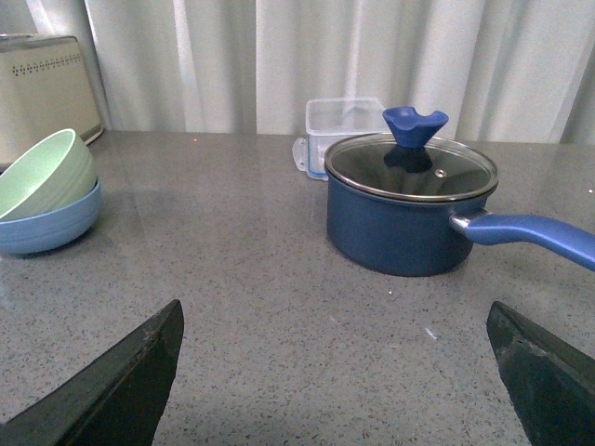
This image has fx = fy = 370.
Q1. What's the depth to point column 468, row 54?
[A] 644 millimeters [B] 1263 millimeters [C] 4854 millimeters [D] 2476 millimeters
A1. [A] 644 millimeters

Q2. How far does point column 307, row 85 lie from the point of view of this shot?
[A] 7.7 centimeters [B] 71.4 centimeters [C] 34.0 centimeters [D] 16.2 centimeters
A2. [B] 71.4 centimeters

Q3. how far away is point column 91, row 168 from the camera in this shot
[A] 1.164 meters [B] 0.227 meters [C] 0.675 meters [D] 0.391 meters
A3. [D] 0.391 meters

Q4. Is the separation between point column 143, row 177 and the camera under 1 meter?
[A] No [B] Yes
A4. [B] Yes

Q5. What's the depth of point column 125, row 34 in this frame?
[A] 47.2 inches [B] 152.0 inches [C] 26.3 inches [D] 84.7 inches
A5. [C] 26.3 inches

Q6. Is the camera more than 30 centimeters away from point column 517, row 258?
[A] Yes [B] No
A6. [A] Yes

